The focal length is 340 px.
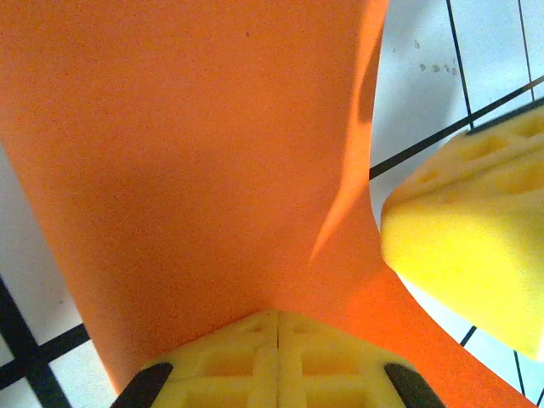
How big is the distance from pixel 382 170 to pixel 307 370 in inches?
3.23

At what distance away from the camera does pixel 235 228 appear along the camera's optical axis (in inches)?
3.36

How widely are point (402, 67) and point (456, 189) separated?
0.284 ft

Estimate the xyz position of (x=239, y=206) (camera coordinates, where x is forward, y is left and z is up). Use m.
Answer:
(0.086, 0.008, 0.000)

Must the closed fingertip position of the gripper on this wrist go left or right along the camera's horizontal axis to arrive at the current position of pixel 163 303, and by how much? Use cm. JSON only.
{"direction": "left", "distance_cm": 2.5}

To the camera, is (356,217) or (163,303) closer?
(163,303)

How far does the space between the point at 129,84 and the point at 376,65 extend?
0.308 feet

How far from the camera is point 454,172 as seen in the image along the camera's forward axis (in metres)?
0.076

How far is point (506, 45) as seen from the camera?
0.202 metres

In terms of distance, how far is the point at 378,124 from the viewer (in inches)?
5.00

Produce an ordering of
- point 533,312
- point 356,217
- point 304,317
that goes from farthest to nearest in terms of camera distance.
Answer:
point 356,217 > point 304,317 > point 533,312

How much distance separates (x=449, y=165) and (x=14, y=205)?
0.094m

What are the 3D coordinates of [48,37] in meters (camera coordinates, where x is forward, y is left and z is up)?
(0.060, 0.040, 0.031)

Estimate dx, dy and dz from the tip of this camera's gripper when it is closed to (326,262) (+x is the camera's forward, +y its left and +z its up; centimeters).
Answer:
(1.3, -1.6, 1.6)

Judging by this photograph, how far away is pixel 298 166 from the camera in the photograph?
98 millimetres

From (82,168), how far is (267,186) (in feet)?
0.146

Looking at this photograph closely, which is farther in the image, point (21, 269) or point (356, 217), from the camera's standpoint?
point (356, 217)

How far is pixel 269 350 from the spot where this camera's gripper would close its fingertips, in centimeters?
2.5

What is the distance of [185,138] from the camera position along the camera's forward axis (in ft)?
0.251

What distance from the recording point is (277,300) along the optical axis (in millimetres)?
94

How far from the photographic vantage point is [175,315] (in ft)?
0.249

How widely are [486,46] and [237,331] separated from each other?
0.205 metres

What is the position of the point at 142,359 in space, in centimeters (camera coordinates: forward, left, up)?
(7.2, 2.8, -3.3)

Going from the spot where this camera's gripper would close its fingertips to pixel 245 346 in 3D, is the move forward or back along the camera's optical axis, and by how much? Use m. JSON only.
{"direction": "back", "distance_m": 0.022}

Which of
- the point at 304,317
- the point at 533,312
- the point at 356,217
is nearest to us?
the point at 533,312

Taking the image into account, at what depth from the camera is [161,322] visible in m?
0.074
